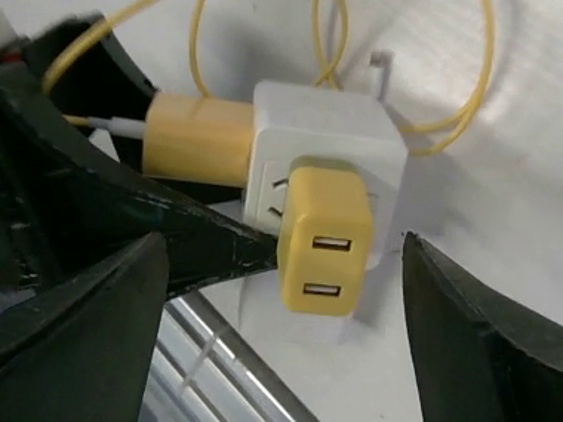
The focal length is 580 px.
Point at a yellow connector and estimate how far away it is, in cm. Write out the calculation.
Location: (325, 242)
Edges: (316, 312), (334, 167)
Span in the image = √((334 - 316)² + (312 - 167)²) = 146 px
True span ≈ 5.1 cm
Distance from the camera = focal length × true span / span in the image = 580 × 5.1 / 146 = 20.3 cm
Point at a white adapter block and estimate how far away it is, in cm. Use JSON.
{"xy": [301, 120], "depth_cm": 22.0}
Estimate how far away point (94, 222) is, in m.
0.216
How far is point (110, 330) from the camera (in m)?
0.108
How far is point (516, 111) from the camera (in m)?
0.246
